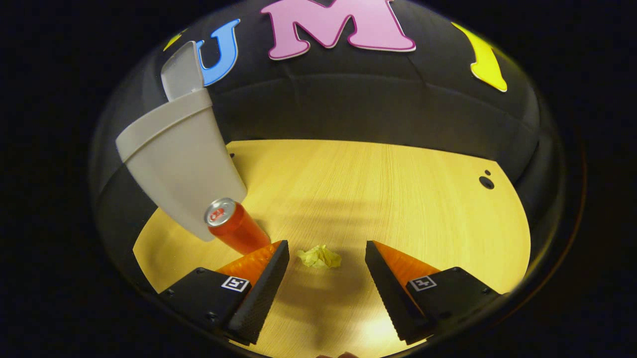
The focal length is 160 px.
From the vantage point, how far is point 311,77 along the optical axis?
1.071ft

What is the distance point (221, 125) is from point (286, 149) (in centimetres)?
35.5

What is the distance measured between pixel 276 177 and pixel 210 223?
25.3 cm

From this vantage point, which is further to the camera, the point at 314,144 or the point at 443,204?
the point at 314,144

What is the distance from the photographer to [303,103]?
40.5cm

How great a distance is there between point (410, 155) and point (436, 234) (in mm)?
260

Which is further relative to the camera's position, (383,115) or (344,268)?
(383,115)

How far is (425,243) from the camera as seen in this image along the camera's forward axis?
19.7cm

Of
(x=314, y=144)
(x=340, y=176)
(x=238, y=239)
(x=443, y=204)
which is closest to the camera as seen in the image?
(x=238, y=239)

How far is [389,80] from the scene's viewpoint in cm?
27.4

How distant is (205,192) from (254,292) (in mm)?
264

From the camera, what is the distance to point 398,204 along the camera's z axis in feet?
0.890

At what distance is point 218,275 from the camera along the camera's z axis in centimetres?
6.6

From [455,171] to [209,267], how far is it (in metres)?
0.609

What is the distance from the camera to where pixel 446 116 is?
11.03 inches

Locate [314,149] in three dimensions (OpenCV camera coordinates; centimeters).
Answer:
(-1.9, -11.5, 47.1)

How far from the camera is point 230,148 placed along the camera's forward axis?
638 mm

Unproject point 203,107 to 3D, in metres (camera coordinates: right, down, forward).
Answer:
(-0.209, -0.153, 0.194)

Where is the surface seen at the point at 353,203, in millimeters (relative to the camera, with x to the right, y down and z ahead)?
(60, 43, 295)

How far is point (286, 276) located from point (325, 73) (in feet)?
1.605

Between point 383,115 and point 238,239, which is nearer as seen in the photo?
point 238,239

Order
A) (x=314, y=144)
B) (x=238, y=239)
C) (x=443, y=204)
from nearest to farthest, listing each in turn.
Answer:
1. (x=238, y=239)
2. (x=443, y=204)
3. (x=314, y=144)

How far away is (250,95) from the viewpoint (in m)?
0.398
